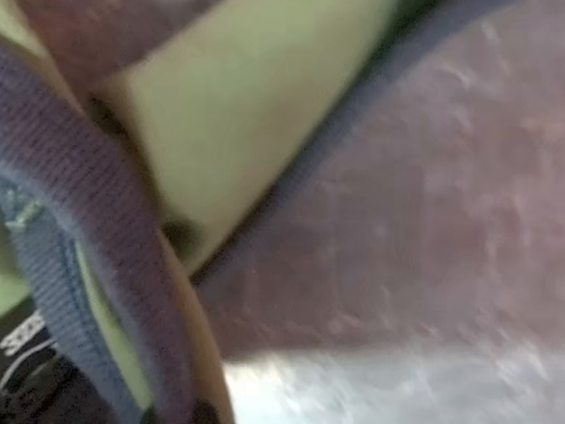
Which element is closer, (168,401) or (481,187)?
(168,401)

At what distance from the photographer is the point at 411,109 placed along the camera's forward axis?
13.6 cm

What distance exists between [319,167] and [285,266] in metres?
0.023

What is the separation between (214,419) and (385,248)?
2.64 inches

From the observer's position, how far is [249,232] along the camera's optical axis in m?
0.136

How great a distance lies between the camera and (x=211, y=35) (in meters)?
0.106

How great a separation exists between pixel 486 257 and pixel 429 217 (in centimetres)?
1.6

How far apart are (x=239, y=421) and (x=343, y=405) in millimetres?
25

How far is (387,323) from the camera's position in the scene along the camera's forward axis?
146 millimetres

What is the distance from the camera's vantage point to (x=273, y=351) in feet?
0.470

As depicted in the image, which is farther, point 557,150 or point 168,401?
point 557,150

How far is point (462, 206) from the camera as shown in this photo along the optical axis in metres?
0.142

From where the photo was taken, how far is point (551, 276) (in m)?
0.149

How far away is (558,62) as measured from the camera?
0.453ft

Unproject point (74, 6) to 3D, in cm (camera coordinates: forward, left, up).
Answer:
(11.8, 4.7, 4.3)

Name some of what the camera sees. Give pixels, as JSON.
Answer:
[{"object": "black label", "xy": [18, 395]}]

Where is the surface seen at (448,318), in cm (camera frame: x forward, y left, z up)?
(14.8, -3.7, -2.2)
